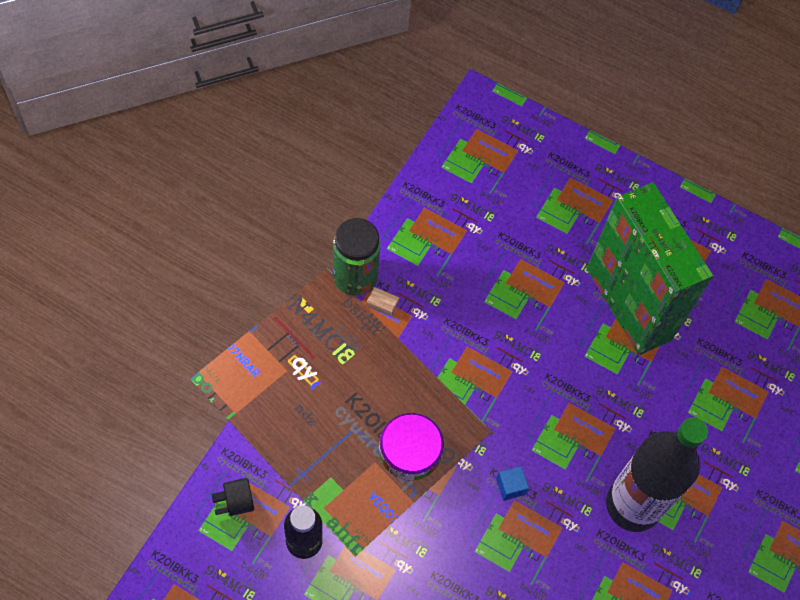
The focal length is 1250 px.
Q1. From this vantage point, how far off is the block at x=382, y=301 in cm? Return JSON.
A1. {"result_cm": 175}

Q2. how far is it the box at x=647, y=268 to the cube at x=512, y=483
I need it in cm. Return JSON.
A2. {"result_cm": 33}

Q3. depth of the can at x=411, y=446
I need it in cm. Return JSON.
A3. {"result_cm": 165}

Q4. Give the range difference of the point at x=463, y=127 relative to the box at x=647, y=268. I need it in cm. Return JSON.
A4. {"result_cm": 28}

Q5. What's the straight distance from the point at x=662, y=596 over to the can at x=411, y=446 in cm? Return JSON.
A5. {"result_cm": 38}

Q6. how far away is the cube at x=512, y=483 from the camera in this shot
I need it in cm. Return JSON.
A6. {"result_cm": 164}

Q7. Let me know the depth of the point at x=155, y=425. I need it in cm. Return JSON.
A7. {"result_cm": 238}

